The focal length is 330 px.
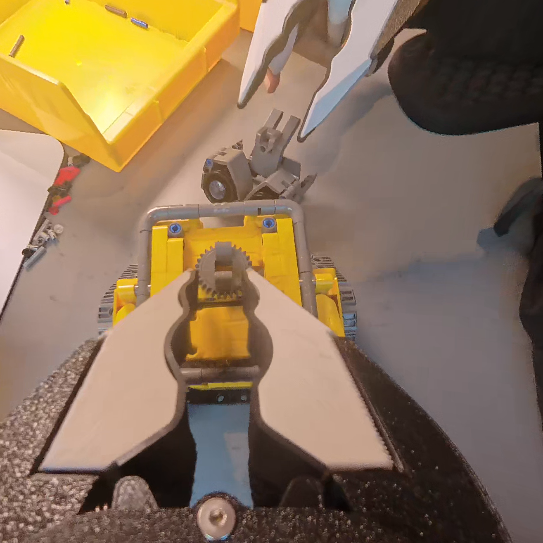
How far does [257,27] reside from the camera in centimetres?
25.9

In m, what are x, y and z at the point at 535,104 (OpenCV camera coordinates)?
(0.241, -0.150, 0.373)

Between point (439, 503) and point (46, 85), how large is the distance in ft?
1.029

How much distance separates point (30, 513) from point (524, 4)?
497 mm

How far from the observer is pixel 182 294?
4.48 inches

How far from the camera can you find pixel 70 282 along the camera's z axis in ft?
0.889

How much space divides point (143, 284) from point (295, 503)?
0.417 ft

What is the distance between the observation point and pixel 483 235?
1.070 feet

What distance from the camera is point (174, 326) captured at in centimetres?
9.6

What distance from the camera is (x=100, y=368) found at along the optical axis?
0.254 ft

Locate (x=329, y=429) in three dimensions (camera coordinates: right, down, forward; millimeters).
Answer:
(12, 34, 69)

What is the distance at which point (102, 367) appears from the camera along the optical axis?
7.8 centimetres

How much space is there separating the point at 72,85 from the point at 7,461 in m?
0.428

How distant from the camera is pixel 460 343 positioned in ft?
0.921

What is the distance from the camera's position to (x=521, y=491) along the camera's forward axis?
9.36 inches

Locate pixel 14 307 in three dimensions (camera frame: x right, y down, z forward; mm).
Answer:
(-223, 33, 256)

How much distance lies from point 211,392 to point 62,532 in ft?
0.506

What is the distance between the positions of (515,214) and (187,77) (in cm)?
31.3
